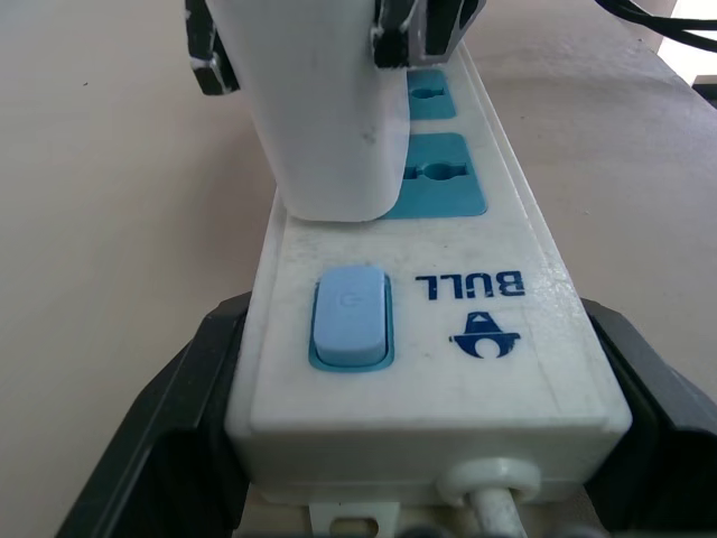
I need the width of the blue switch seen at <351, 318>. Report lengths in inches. 0.5
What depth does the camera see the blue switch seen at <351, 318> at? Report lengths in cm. 6.9
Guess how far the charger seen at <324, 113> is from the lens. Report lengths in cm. 6.7
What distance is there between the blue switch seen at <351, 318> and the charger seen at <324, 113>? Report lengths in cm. 3.2
